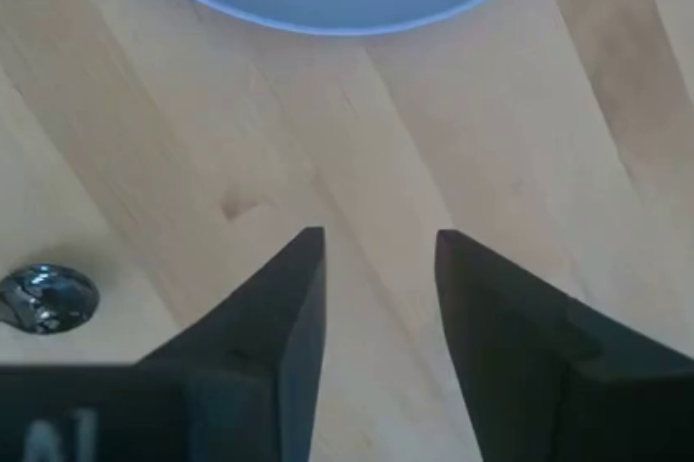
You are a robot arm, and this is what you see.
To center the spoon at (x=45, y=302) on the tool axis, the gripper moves 14.6 centimetres left and 8.7 centimetres down.
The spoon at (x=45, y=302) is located 20.3 centimetres from the end effector's fingertips.
